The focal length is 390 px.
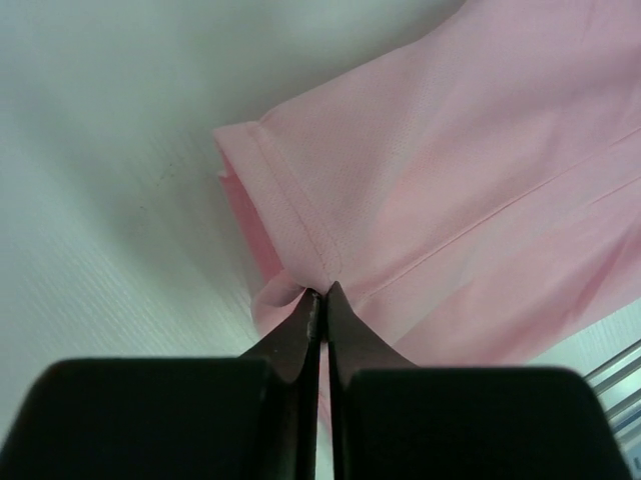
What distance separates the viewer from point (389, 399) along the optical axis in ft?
0.100

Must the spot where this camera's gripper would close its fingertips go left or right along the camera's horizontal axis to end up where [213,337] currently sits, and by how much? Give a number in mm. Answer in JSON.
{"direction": "left", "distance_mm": 63}

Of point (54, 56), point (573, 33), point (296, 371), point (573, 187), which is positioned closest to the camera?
point (296, 371)

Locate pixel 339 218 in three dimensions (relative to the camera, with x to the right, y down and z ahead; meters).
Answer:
(0.007, -0.011, 0.199)

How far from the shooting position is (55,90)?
0.179 meters

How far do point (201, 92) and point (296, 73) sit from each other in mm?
50

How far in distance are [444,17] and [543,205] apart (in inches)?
5.23

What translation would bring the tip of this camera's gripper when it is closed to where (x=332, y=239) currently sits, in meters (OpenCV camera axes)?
(0.005, -0.019, 0.043)

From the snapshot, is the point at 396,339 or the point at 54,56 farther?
the point at 396,339

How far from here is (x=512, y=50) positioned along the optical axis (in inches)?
8.75

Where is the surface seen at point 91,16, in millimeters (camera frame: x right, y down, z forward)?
(-108, -104, 177)

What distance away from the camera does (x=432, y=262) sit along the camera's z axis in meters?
0.235

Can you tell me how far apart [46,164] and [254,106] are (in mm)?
104

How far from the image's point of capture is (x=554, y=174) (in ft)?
0.819

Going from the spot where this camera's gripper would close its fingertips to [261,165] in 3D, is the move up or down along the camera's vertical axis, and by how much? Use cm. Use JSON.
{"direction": "up", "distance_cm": 5.5}

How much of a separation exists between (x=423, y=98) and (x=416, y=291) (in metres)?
0.112

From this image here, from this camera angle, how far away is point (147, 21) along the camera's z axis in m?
0.183

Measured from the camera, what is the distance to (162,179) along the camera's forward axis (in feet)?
0.651

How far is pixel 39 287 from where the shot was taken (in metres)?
0.195

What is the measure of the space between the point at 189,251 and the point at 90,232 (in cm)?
4.9

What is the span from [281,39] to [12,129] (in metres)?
0.136

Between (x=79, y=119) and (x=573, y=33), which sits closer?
(x=79, y=119)

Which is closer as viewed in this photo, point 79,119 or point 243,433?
point 243,433

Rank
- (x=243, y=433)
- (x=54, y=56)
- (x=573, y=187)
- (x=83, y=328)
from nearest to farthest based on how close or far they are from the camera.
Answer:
(x=243, y=433), (x=54, y=56), (x=83, y=328), (x=573, y=187)

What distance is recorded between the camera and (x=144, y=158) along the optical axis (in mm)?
194

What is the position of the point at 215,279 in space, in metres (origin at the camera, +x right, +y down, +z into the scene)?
(-0.061, 0.022, 0.217)

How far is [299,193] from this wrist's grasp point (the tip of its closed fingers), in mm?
58
